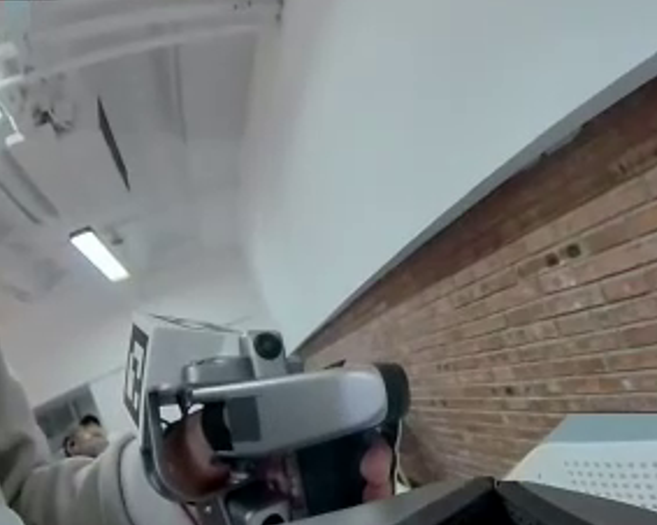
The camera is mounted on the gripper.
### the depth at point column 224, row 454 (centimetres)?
17

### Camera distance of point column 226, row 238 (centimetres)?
470

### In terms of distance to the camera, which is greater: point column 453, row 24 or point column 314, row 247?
point column 314, row 247

